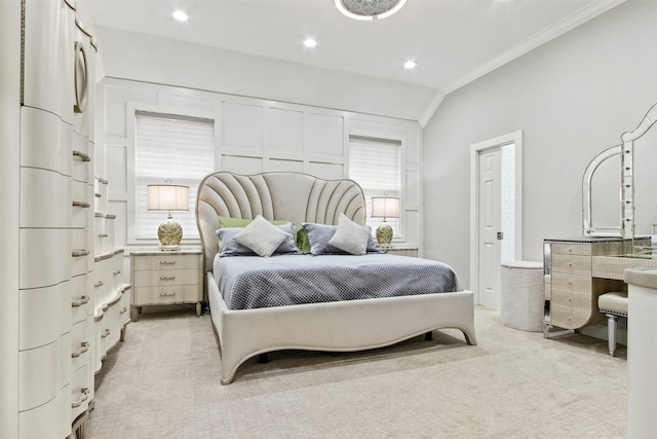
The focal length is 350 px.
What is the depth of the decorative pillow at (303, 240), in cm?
408.2
